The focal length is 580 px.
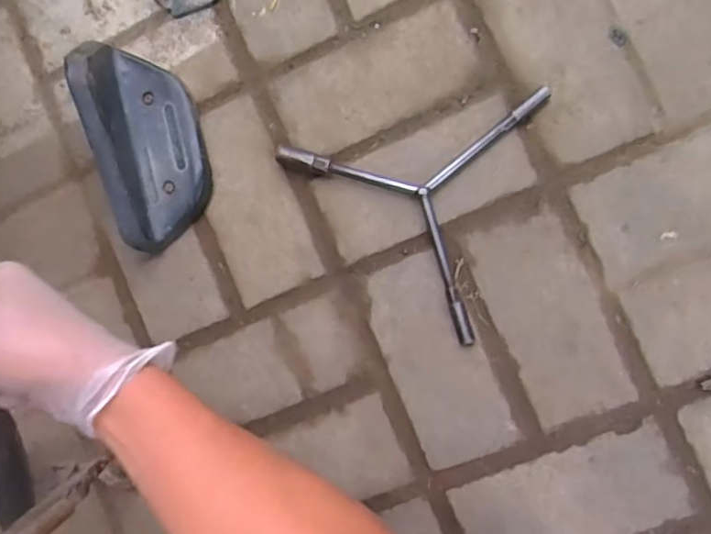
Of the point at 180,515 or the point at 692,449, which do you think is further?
the point at 692,449

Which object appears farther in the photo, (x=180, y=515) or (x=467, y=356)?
(x=467, y=356)

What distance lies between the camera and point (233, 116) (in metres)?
0.537

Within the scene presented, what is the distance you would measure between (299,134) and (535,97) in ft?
0.672

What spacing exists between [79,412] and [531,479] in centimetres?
37.7

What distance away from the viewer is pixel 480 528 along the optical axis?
0.508 meters

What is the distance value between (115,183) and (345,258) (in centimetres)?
21.1

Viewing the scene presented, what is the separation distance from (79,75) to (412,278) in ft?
1.078

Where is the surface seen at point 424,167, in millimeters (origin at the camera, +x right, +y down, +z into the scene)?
(60, -87, 512)

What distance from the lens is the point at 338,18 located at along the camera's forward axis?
524mm

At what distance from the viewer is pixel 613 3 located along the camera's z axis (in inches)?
19.58

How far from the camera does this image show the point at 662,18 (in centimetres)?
49.3

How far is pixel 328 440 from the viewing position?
0.524 meters

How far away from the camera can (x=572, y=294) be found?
1.643ft

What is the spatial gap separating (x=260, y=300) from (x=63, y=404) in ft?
0.822

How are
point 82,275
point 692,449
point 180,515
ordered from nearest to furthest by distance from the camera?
point 180,515, point 692,449, point 82,275

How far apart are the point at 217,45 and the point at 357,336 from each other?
302 millimetres

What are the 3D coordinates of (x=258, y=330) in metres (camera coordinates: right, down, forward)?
(-0.090, 0.059, 0.532)

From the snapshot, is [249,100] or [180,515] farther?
[249,100]

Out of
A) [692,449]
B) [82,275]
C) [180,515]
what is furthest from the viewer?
[82,275]

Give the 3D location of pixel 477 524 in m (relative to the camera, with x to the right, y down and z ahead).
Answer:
(0.105, 0.221, 0.508)

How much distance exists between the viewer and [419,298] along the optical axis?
20.29 inches

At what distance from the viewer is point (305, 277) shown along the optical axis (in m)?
0.529
